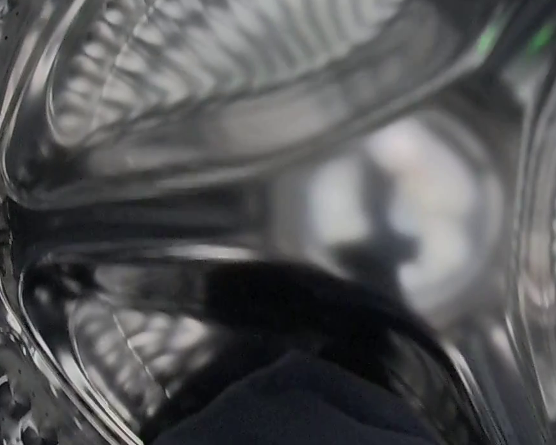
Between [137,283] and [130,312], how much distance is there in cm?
2.8

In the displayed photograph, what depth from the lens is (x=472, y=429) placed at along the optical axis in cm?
13.8

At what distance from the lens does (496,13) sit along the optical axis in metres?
0.115

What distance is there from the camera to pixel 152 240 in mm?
168

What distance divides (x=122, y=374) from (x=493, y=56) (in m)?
0.265

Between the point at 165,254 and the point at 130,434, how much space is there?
0.452 feet

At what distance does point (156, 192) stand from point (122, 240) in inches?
1.22

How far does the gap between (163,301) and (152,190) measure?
5.5 cm

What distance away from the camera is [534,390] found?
130mm

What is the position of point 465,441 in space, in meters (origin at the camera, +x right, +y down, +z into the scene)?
(0.102, 0.127, 0.143)

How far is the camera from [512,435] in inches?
5.28

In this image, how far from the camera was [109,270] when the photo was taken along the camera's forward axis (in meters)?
0.182

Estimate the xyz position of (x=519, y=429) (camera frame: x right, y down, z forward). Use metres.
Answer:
(0.136, 0.122, 0.134)

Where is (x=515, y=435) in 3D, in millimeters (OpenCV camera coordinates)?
(134, 127, 134)

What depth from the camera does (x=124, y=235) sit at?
6.85 inches

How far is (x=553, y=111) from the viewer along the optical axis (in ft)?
0.368

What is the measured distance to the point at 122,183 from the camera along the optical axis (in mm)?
171
